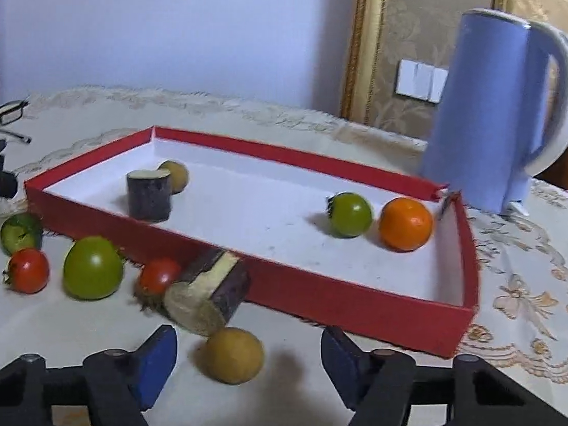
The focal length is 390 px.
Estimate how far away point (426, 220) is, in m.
0.27
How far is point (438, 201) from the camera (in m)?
0.32
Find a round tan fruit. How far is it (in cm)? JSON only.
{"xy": [234, 355], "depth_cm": 15.8}
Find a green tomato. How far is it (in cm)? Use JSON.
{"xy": [349, 214], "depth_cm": 27.7}
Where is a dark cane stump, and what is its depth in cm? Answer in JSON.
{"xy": [149, 195], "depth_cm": 27.2}
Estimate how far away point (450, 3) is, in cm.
71.5
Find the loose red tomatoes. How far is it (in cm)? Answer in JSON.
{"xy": [29, 270], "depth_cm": 19.3}
